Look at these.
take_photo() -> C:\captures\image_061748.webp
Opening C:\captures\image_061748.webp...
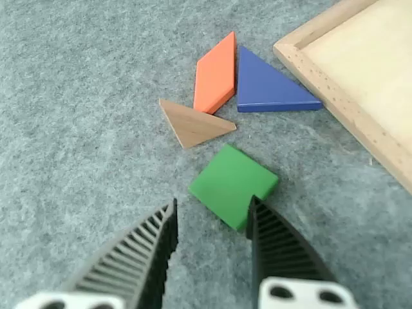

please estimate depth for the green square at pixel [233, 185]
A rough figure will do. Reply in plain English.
It's about 0.14 m away.

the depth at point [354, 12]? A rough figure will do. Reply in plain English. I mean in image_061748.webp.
It's 0.15 m away.

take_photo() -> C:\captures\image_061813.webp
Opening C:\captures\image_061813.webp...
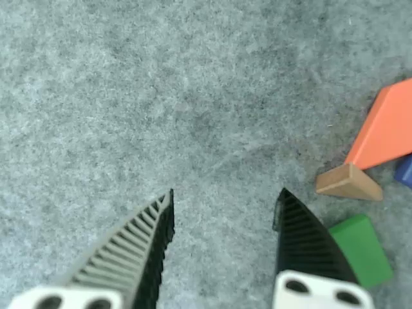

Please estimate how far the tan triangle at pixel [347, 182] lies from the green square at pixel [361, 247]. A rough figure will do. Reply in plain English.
Roughly 0.04 m.

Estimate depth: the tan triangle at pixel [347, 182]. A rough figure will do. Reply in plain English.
Looks like 0.13 m.

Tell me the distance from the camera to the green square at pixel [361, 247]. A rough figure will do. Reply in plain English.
Around 0.14 m.

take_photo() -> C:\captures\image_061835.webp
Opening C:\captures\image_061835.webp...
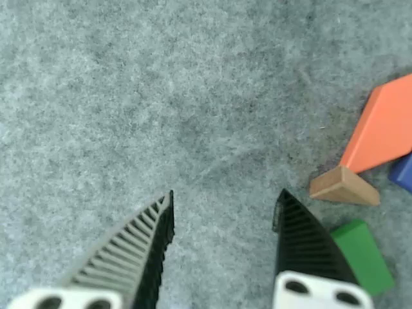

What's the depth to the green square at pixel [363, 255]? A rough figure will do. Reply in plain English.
I'd say 0.13 m.

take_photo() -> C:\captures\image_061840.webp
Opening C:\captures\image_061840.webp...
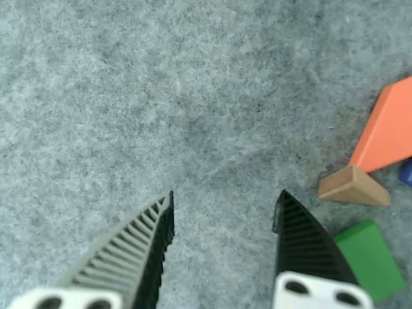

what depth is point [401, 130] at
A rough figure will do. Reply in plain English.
0.13 m from the camera.

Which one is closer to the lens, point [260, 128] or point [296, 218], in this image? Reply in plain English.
Point [296, 218] is in front.

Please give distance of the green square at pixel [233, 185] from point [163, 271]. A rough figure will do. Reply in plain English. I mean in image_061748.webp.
Approximately 0.05 m.

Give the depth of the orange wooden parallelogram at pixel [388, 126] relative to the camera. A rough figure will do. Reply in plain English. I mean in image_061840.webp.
Its depth is about 0.13 m.

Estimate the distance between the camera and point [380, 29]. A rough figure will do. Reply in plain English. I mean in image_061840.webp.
Roughly 0.14 m.

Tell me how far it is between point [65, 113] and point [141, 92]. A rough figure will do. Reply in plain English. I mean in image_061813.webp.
It comes to 0.04 m.

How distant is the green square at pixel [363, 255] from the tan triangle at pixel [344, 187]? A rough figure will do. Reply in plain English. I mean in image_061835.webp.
Somewhere around 0.04 m.

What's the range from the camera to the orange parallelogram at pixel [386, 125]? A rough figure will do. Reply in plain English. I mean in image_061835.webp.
It's roughly 0.13 m from the lens.

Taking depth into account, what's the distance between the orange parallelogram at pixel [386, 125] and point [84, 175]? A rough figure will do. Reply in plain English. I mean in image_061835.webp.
I get 0.14 m.

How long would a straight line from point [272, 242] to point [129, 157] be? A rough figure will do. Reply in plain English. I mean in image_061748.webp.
0.10 m or so.

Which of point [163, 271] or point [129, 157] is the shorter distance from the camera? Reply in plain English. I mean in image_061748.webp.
Point [163, 271] is in front.

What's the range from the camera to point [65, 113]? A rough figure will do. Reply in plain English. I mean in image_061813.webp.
Roughly 0.15 m from the viewpoint.

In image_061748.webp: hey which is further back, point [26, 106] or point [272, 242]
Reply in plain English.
Point [26, 106] is the more distant one.

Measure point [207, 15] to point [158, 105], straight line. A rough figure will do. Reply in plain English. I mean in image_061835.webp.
0.05 m

